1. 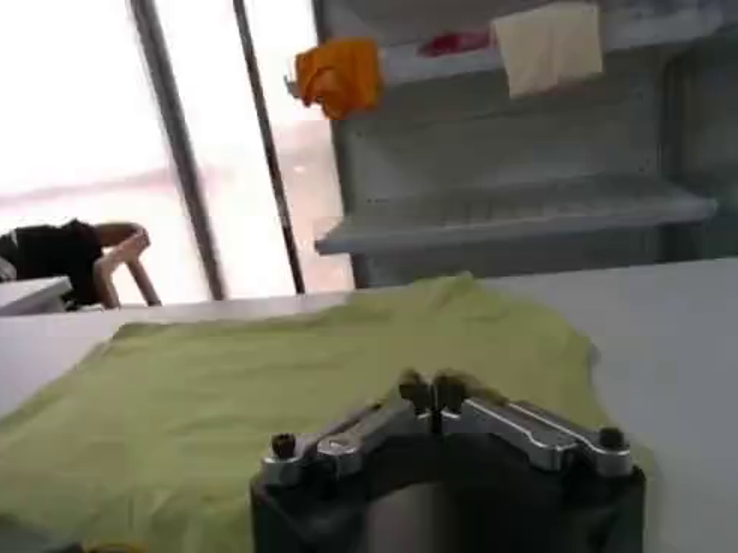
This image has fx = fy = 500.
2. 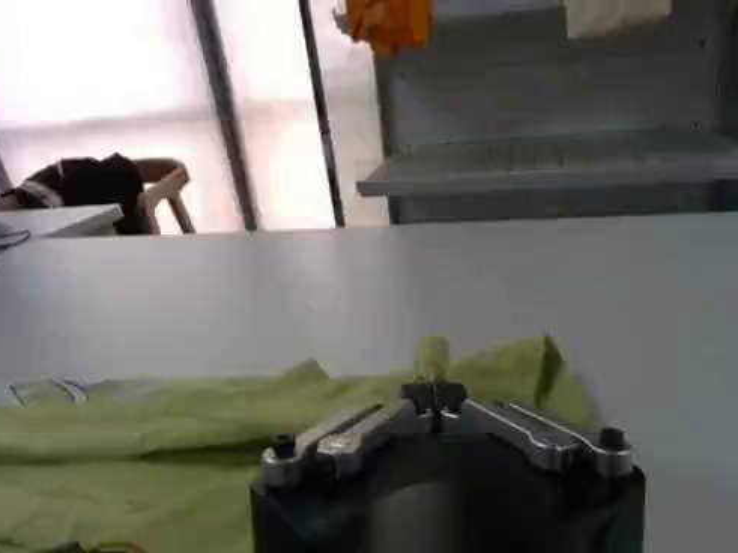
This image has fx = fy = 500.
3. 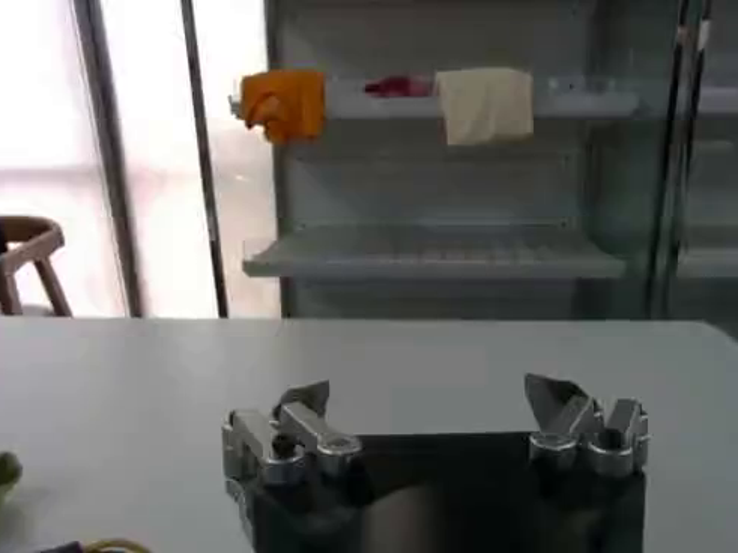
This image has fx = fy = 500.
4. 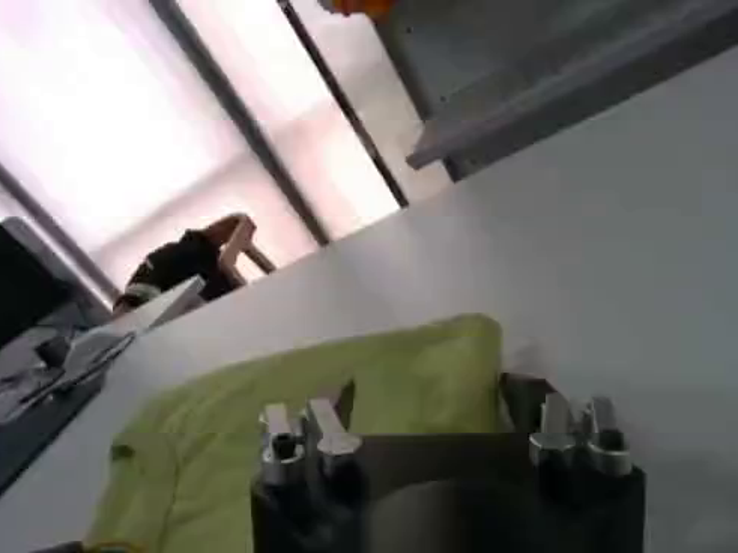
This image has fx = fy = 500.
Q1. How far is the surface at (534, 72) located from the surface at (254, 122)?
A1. about 1.11 m

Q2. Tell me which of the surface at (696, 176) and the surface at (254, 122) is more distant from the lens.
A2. the surface at (254, 122)

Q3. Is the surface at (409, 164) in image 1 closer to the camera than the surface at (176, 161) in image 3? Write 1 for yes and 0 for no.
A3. 1

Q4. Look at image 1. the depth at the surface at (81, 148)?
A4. about 2.04 m

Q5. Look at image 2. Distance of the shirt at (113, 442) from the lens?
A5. about 0.30 m

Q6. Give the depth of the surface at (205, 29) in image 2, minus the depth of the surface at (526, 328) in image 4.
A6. 1.56 m

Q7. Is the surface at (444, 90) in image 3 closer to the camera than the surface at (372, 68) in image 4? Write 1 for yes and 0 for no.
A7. 1

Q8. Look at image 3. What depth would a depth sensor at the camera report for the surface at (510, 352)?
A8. about 0.53 m

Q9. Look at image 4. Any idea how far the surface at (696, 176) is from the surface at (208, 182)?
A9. about 2.02 m

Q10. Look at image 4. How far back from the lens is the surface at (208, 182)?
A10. about 2.09 m

